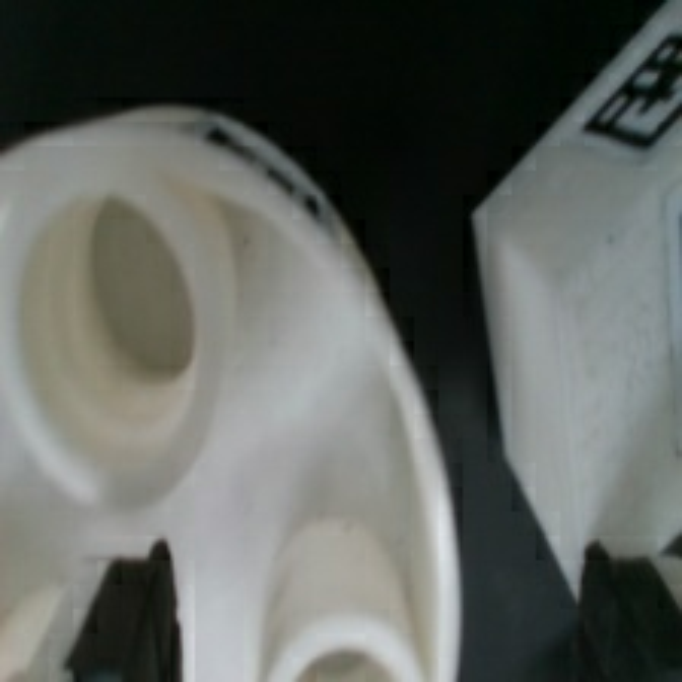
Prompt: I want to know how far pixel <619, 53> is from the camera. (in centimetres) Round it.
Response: around 10 cm

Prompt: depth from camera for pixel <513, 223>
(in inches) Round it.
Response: around 4 in

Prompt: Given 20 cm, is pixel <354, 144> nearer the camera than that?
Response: yes

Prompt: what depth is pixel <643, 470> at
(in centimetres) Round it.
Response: around 8 cm

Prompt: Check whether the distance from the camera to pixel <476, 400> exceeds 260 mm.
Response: no

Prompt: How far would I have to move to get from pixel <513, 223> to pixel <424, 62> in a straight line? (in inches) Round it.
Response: around 1 in

